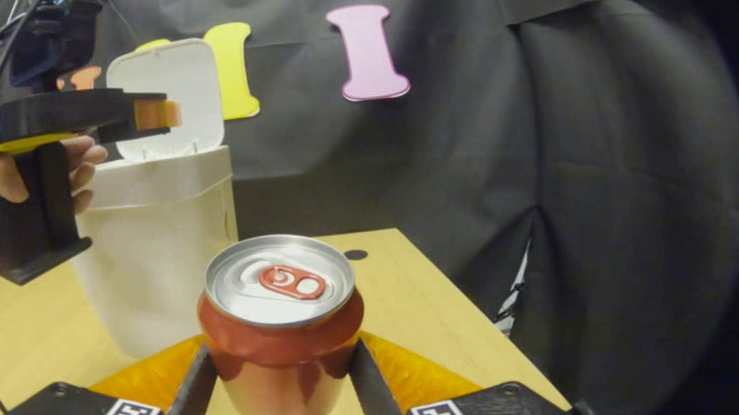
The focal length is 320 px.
Operator: The bin @ <153, 248> and the wooden table @ <430, 307>: which is further from the camera? Tell me briefly.
Robot: The more distant is the wooden table.
Operator: Distance, the wooden table @ <430, 307> to the spot at <324, 80>? Tell me briefly.
Robot: I get 0.598m.
Operator: So how far away from us is the upright red pop can @ <280, 316> in this picture? Tell me briefly.
Robot: Somewhere near 0.089m.
Operator: If I drew a straight line from the bin @ <153, 248> to the upright red pop can @ <280, 316>, how long would it be? Tell me briefly.
Robot: Straight line: 0.242m.
